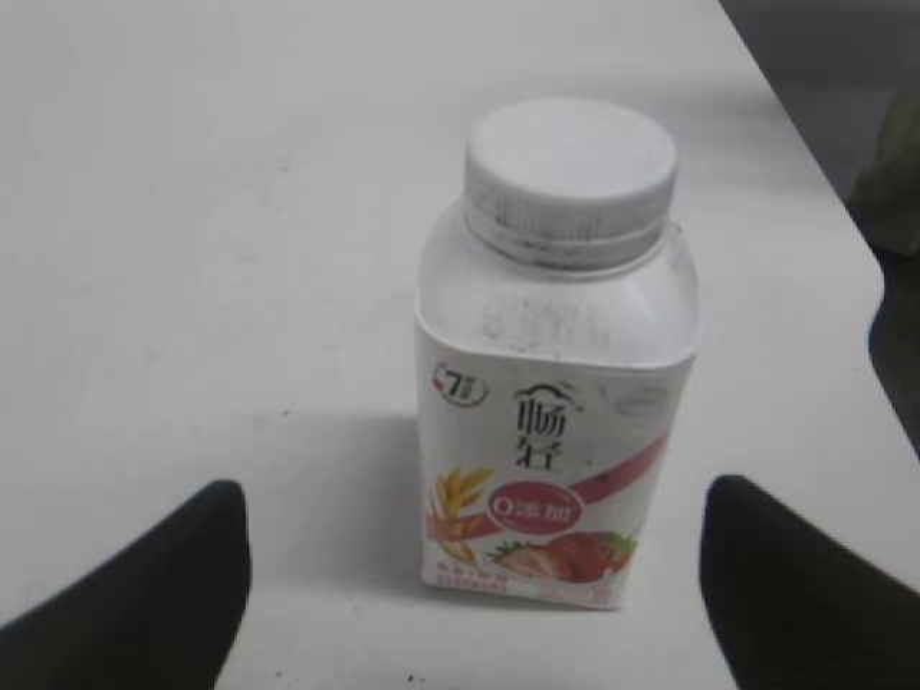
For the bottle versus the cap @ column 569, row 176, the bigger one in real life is the bottle.
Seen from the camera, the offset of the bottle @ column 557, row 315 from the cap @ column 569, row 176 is 1 mm to the left, 24 mm down and 5 mm forward.
